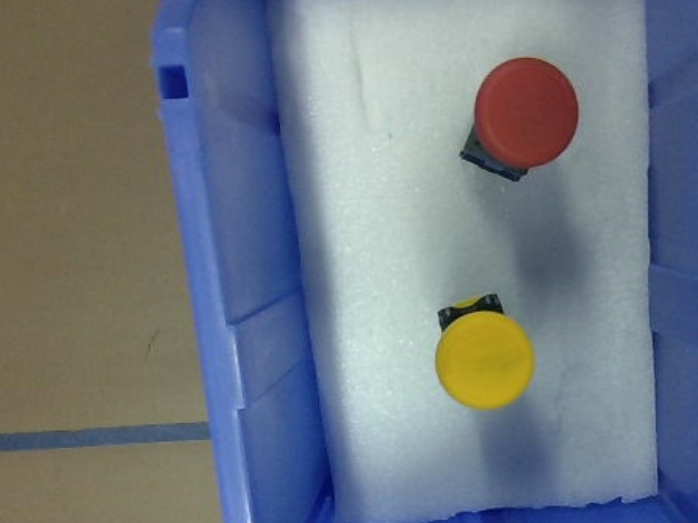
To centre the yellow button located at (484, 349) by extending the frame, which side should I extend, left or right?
right
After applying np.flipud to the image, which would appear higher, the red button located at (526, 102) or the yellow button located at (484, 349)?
the yellow button
